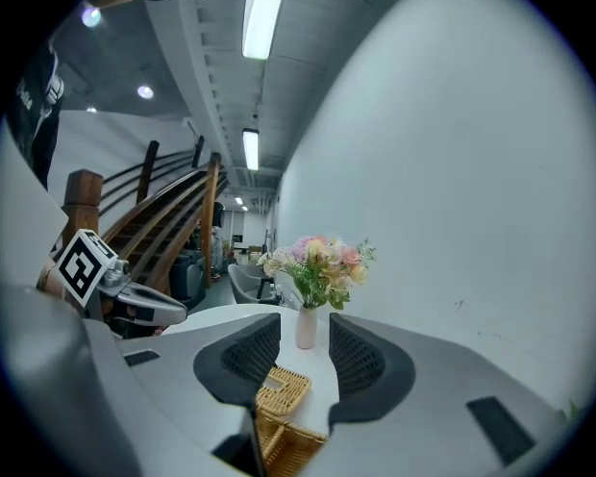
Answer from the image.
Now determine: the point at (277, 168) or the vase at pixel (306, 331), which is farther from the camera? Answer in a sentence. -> Between the point at (277, 168) and the vase at pixel (306, 331), the object deeper in the scene is the point at (277, 168).
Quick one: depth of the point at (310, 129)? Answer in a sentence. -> The depth of the point at (310, 129) is 1.2 meters.
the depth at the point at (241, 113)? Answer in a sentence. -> The z-distance from the camera to the point at (241, 113) is 1.7 meters.
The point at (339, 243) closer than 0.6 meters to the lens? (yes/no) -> Yes
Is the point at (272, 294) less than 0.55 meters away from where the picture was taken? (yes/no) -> No
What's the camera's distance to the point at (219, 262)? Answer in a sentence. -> Seen from the camera, the point at (219, 262) lies at a depth of 3.0 meters.
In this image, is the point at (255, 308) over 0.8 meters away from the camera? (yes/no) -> No
